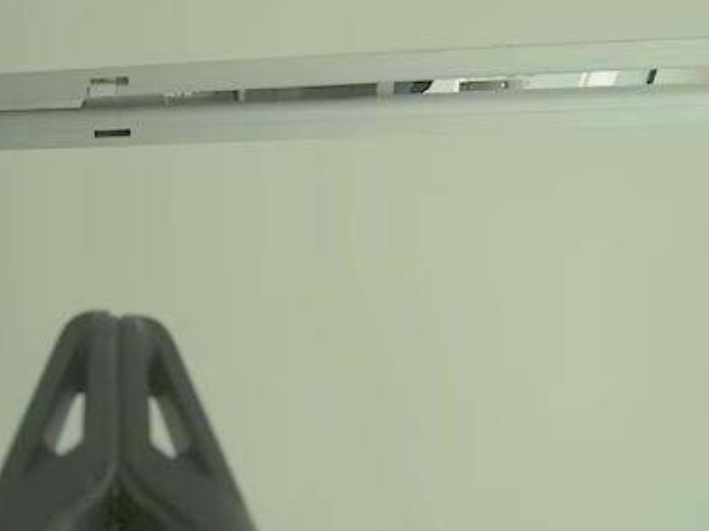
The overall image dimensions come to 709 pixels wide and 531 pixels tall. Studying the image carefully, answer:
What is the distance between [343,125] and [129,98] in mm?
198

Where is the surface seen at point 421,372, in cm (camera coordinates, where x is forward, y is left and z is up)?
(101.4, -6.9, -11.6)

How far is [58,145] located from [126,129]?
0.07 metres

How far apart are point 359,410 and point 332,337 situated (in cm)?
10.7

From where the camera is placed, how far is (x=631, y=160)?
2.979 ft

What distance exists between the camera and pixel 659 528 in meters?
1.17

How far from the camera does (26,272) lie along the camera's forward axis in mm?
876

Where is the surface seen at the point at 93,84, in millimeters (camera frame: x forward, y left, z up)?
(782, 231, 168)

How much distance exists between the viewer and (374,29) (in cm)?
79.4

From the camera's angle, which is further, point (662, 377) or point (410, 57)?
point (662, 377)

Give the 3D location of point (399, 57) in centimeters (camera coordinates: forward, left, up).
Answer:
(80.4, -3.6, 17.9)

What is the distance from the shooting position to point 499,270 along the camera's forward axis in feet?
3.13

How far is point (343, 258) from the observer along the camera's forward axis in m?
0.93

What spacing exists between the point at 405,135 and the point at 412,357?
10.37 inches

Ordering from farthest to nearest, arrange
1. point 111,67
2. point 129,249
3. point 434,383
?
point 434,383 > point 129,249 > point 111,67

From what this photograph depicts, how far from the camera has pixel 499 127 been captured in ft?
2.85

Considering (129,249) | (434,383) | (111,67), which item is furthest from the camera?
(434,383)

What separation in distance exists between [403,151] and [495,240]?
0.14 metres

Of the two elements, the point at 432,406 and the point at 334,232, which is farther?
the point at 432,406

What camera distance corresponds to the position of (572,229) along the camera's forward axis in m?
0.94

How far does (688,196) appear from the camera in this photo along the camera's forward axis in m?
0.94

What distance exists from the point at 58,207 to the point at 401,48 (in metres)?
0.35

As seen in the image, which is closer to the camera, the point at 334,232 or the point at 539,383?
the point at 334,232
